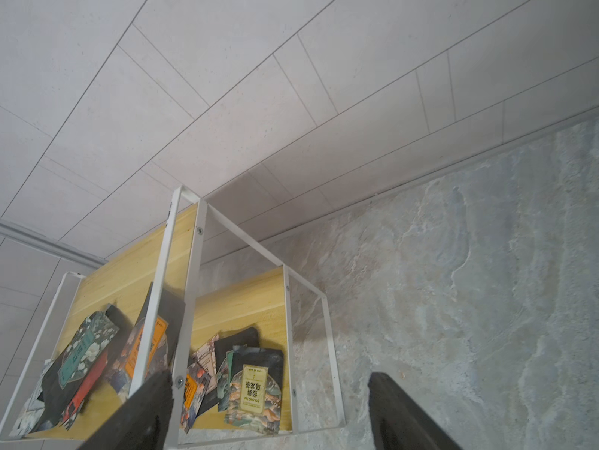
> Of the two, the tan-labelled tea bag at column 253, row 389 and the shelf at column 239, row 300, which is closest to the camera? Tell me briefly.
The tan-labelled tea bag.
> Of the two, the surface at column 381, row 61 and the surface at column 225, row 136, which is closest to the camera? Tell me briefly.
The surface at column 381, row 61.
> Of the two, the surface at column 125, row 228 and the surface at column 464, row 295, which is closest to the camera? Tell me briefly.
The surface at column 464, row 295.
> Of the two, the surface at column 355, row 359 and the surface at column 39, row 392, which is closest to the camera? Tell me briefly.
The surface at column 39, row 392.
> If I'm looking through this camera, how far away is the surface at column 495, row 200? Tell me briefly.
That's 44.4 centimetres.
